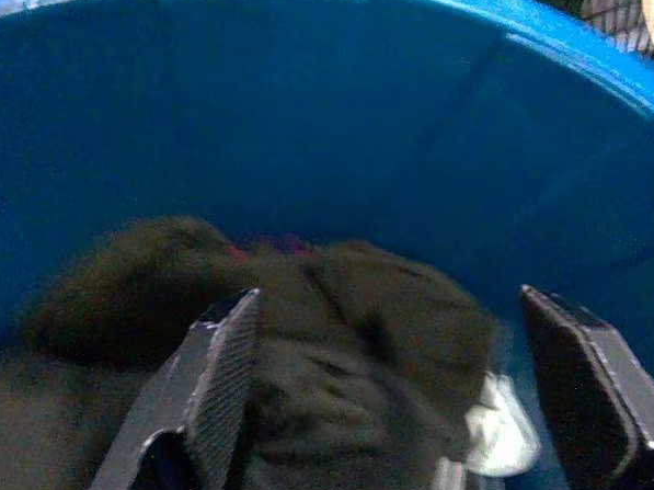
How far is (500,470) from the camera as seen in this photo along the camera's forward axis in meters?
0.20

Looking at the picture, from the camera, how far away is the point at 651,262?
0.527ft

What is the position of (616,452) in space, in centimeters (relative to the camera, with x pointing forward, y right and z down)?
(6.7, 4.5, 3.2)

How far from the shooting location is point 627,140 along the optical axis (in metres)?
0.14

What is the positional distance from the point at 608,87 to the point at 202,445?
0.508 ft

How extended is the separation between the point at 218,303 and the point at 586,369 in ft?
0.24

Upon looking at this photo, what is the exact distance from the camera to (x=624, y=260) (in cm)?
16.9

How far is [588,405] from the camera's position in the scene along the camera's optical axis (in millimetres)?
75

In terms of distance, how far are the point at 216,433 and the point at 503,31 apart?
0.15m

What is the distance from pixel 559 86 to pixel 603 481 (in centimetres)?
12.7

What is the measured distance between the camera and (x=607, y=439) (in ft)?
0.23

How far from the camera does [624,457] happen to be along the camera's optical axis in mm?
65

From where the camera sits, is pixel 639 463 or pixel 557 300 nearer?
pixel 639 463

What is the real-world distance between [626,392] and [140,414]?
7.7 cm

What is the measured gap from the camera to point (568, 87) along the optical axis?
14.8cm

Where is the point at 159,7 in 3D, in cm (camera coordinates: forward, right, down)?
(13.4, -5.1, -7.2)

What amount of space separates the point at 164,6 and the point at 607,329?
0.14 meters

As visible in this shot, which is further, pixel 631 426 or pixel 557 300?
pixel 557 300

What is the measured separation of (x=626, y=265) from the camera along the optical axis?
169mm

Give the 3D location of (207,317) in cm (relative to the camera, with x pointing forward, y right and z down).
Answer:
(9.0, -2.4, 1.5)

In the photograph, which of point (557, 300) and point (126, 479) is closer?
point (126, 479)
